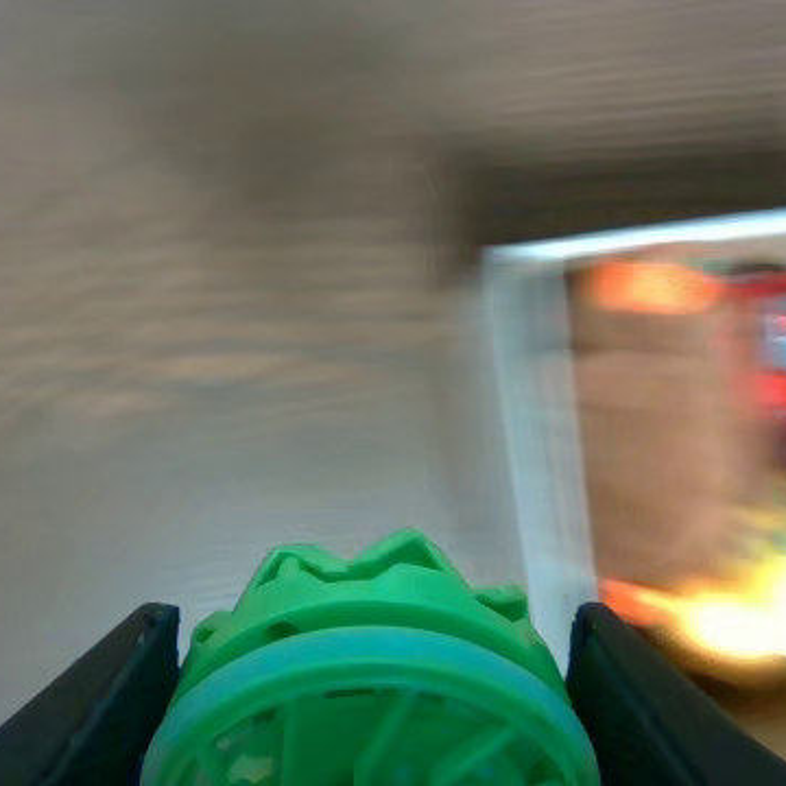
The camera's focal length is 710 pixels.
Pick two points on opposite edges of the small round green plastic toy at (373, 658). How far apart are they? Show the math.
Physical size: about 4.1 cm
Edge pixels: (186, 658), (551, 658)
Size in pixels = 551 - 186 = 365 px
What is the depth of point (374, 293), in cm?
31.7
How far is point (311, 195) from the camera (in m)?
0.317
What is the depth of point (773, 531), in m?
0.234
